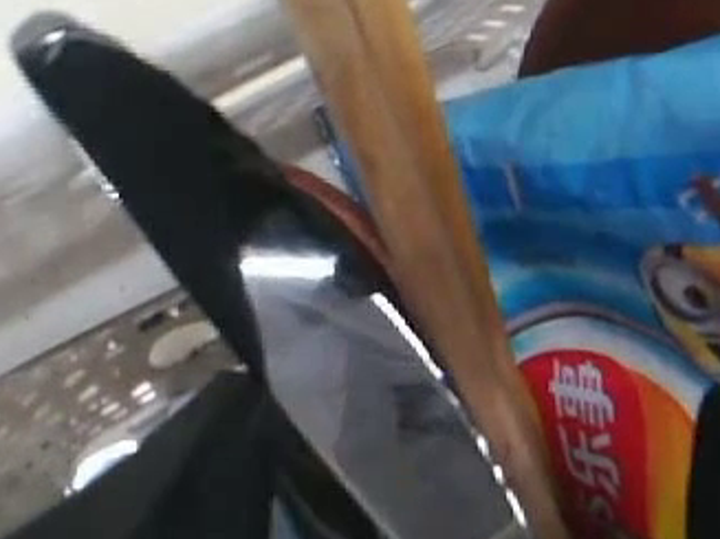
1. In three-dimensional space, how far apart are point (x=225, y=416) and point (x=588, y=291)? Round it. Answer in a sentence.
As the crow flies, point (x=225, y=416) to point (x=588, y=291) is 0.06 metres.
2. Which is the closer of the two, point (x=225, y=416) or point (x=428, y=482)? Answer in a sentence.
Point (x=225, y=416) and point (x=428, y=482) differ in depth, and the closer of them is point (x=225, y=416).
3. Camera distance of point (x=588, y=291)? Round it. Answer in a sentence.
From the viewpoint of this photo, point (x=588, y=291) is 0.15 metres away.
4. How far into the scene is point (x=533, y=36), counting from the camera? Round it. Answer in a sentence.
The depth at point (x=533, y=36) is 0.16 metres.
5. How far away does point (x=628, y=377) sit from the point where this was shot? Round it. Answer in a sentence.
The camera sees point (x=628, y=377) at a depth of 0.15 metres.
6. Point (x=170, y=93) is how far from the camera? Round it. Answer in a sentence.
The distance from the camera to point (x=170, y=93) is 0.11 metres.
